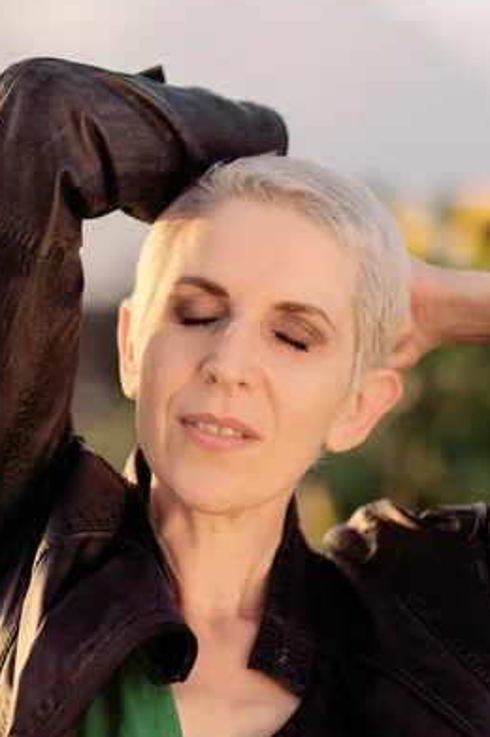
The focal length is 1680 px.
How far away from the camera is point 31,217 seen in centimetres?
212

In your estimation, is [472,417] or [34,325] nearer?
[34,325]

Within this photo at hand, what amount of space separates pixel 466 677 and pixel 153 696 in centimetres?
44

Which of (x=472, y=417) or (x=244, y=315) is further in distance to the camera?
(x=472, y=417)

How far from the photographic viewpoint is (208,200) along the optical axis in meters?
2.24

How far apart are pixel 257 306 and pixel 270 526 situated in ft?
1.12

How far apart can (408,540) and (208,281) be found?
0.52m

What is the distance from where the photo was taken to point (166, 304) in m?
2.22

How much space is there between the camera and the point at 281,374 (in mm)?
2177

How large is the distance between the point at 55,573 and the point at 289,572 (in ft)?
1.29

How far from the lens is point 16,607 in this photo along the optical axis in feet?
7.01

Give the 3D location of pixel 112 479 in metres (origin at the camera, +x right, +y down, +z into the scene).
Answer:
(-0.18, 0.15, 2.26)

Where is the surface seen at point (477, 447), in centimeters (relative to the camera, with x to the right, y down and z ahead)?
(62, 21, 449)

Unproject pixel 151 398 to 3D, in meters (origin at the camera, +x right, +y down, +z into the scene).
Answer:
(-0.12, 0.04, 2.19)

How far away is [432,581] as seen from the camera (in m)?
2.38

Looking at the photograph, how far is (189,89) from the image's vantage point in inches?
91.5

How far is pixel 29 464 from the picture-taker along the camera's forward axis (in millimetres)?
2208

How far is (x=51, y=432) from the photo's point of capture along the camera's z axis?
2.23m

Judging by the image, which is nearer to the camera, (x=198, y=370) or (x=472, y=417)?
(x=198, y=370)

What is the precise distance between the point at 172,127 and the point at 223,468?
0.47 metres

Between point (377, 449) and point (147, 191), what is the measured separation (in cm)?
230
